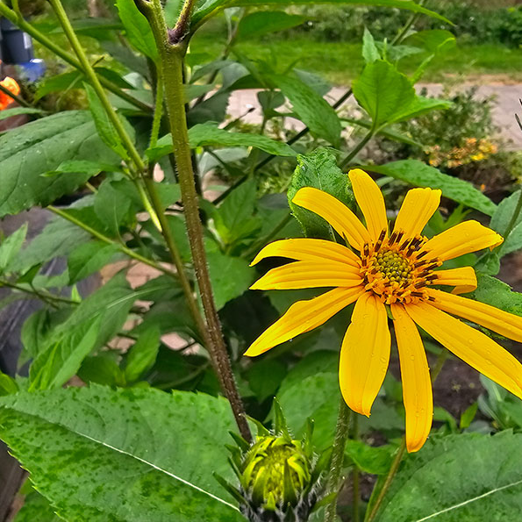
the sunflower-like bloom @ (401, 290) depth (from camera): 9.3 inches
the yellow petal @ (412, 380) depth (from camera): 8.4 inches
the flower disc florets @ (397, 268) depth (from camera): 9.4 inches
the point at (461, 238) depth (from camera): 9.6 inches
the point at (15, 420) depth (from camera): 9.8 inches
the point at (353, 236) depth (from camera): 9.3 inches
